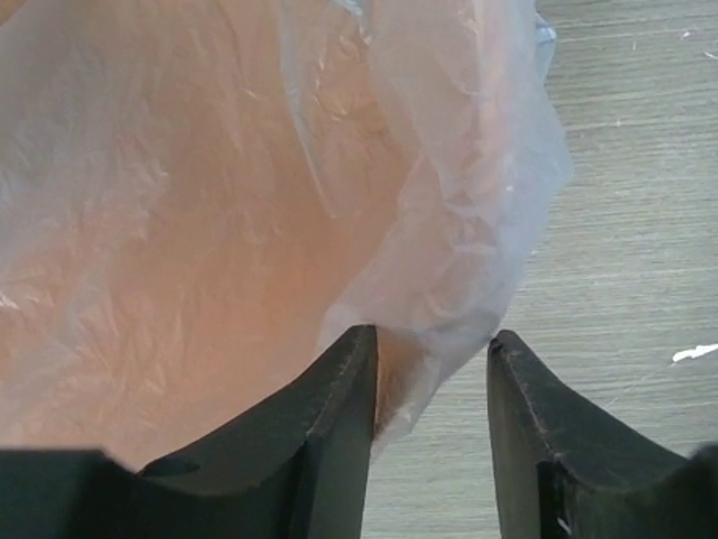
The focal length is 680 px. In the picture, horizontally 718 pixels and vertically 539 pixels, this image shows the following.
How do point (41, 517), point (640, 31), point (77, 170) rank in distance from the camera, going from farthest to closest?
point (77, 170) → point (640, 31) → point (41, 517)

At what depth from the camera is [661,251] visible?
1.185ft

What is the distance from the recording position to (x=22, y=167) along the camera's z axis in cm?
34.5

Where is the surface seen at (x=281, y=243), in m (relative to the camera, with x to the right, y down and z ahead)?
(-0.039, -0.014, 0.362)

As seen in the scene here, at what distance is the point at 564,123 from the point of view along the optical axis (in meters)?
0.348

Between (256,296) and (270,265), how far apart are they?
1.8 centimetres

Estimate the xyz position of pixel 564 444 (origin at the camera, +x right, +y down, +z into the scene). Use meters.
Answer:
(0.025, 0.021, 0.080)

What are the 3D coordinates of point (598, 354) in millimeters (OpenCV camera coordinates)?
(143, 50, 386)

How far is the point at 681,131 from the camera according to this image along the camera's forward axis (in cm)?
34.0

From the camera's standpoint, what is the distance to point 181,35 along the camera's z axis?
341mm

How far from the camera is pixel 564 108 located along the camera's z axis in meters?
0.346

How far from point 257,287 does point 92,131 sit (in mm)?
111

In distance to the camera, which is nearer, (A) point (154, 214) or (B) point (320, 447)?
(B) point (320, 447)

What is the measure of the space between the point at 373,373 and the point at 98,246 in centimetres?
25.1

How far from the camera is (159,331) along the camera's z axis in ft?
1.138

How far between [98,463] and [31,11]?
33.8 cm

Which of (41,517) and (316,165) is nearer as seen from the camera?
(41,517)

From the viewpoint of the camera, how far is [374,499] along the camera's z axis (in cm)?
44.0

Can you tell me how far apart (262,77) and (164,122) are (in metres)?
0.055

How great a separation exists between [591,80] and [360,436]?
0.926 feet

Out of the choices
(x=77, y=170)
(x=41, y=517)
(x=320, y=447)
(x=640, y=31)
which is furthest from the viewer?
(x=77, y=170)

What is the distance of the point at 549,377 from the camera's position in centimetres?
11.0

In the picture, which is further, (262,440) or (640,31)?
(640,31)
